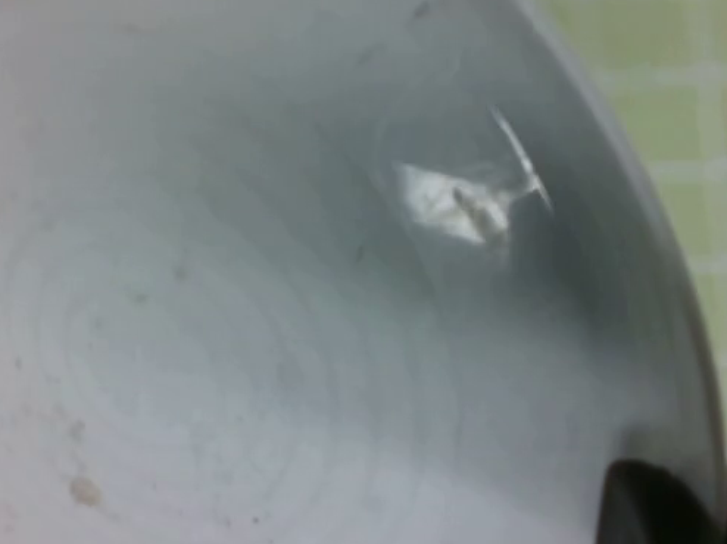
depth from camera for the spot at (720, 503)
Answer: 10.5 centimetres
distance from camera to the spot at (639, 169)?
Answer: 41.4 centimetres
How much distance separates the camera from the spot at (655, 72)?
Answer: 42.0 centimetres
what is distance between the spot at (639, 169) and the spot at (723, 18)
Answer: 8.0 centimetres
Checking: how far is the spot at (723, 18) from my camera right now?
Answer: 42.1 centimetres
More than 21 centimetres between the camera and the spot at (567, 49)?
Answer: Yes
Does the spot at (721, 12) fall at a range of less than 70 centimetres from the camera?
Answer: Yes
